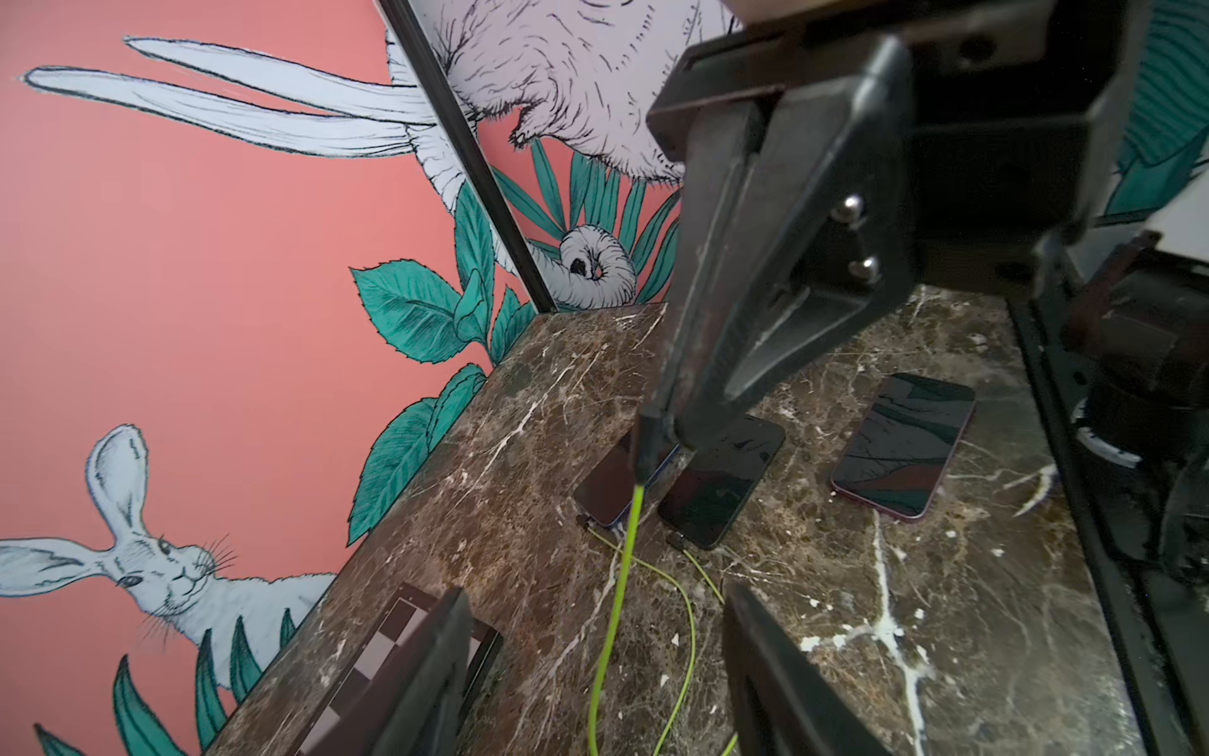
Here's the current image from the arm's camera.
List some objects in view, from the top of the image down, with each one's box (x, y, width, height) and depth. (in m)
black smartphone: [831, 373, 144, 147], 0.372 m
black smartphone: [658, 416, 127, 134], 0.417 m
black smartphone: [573, 433, 106, 94], 0.473 m
checkered board box: [293, 584, 209, 172], 0.433 m

